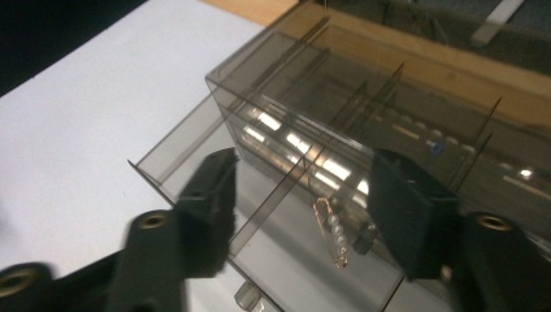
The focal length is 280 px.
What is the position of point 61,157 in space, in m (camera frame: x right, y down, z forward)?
(-0.236, 0.003, 0.310)

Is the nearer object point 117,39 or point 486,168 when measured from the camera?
point 486,168

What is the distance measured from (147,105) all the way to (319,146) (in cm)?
25.8

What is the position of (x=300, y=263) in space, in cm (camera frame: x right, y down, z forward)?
(2.0, 8.2, 21.4)

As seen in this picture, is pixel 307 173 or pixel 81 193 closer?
pixel 307 173

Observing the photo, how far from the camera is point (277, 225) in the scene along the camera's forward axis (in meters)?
0.233

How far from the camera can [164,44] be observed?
1.295 feet

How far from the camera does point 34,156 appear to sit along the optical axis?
0.318m

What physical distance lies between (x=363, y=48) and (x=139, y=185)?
24.1 cm

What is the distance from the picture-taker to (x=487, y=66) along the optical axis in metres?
0.190

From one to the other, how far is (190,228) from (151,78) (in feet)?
1.117

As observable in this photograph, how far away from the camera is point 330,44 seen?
25.1cm

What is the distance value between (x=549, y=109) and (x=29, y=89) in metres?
0.562

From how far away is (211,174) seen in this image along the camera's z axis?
0.275 feet

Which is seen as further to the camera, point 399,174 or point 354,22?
point 354,22

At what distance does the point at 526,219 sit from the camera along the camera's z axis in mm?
206

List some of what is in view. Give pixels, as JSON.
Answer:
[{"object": "small pearl-set pin", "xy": [333, 237]}]

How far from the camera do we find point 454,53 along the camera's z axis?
198 mm
